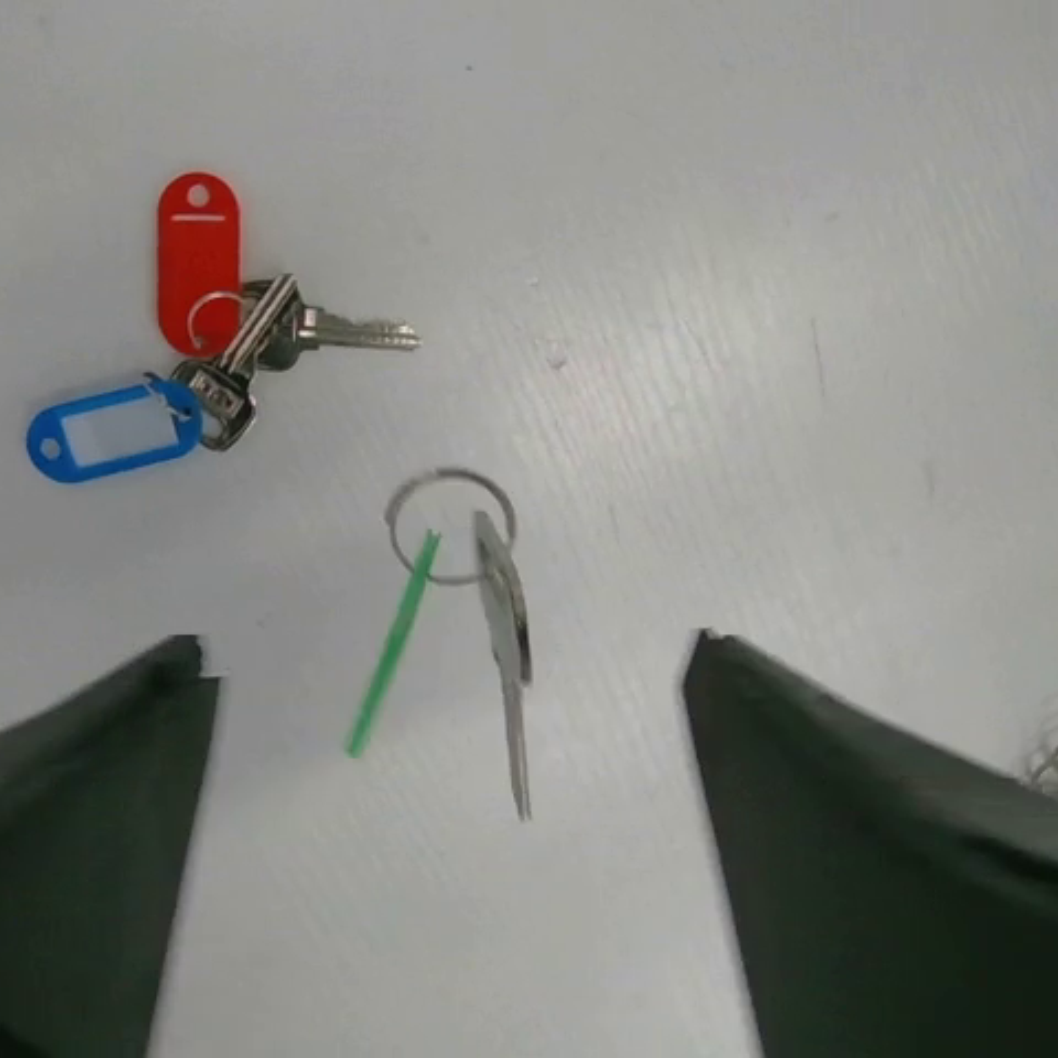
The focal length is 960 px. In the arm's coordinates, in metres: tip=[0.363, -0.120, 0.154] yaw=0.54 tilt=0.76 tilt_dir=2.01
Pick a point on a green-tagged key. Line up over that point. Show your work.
Green-tagged key: pixel (497, 629)
Spot straight below the gripper: (423, 546)
Error right in the picture ≈ 0.022 m
Error up in the picture ≈ -0.025 m
Picture right, in the arm's axes = (cos(yaw), sin(yaw)) = (cos(0.54), sin(0.54)) = (0.858, 0.514)
Picture up, in the arm's axes = (-sin(yaw), cos(yaw)) = (-0.514, 0.858)
Move = error right × picture right + error up × picture up = 0.022 × (0.858, 0.514) + (-0.025) × (-0.514, 0.858) = (0.032, -0.010) m
Target = tip + move = (0.363, -0.120) + (0.032, -0.010) = (0.395, -0.130) m
Length of the move = √(0.032² + (-0.010)²) = 0.034 m
Already lined up (within 0.02 m)? 0.034 ≥ 0.02, so no
